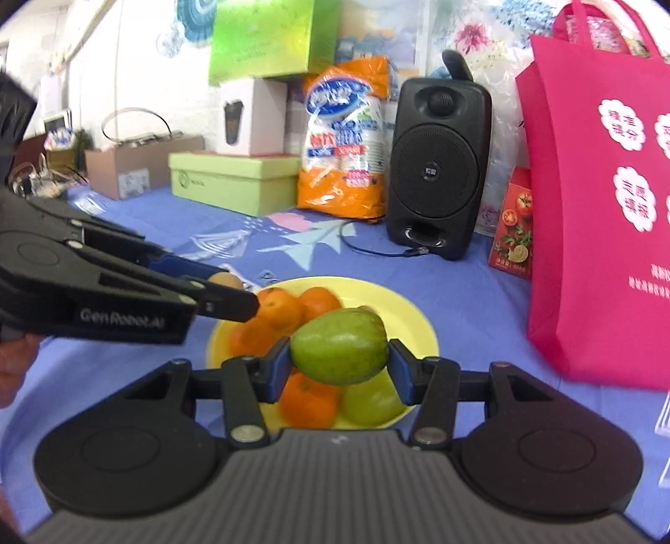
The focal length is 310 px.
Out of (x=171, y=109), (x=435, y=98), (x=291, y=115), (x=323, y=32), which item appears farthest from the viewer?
(x=171, y=109)

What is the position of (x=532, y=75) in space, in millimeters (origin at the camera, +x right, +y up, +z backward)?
(261, 260, -297)

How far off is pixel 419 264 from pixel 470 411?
22.9 cm

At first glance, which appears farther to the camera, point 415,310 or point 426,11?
point 426,11

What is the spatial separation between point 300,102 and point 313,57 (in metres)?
0.147

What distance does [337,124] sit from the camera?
0.481 m

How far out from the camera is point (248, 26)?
1.515ft

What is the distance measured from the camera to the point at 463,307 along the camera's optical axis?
1.059 ft

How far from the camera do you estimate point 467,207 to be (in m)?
0.376

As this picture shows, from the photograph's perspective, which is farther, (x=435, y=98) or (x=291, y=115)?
(x=291, y=115)

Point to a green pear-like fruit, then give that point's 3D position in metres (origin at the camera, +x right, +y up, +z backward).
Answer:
[338, 352], at (0.000, -0.033, -0.122)

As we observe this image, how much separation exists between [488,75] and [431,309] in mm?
387

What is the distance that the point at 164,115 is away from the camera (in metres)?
0.817

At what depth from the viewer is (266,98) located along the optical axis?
529 mm

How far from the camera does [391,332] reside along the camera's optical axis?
292mm

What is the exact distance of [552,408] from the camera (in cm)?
5.6

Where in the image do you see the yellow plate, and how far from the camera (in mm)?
(413, 331), 280 mm

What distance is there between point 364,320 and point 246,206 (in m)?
0.449

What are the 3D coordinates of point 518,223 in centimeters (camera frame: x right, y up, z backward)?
(23.2, 6.0, -35.3)
